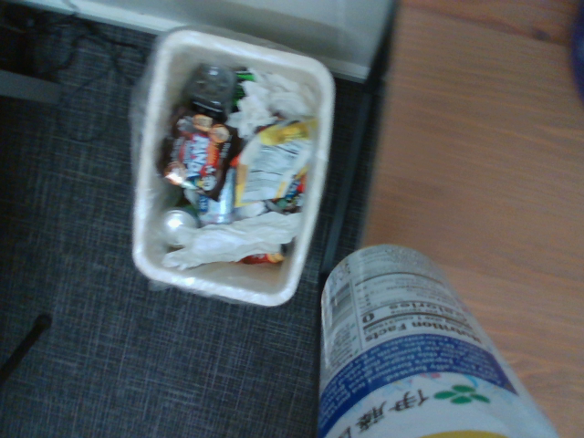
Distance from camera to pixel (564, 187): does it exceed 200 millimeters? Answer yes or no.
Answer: Yes
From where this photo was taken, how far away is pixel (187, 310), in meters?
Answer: 1.175 meters
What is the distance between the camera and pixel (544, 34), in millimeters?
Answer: 306 millimeters
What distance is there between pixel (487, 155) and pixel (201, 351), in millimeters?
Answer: 982 millimeters
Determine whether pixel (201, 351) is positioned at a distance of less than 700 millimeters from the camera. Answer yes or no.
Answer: No
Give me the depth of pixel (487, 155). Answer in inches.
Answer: 12.4 inches
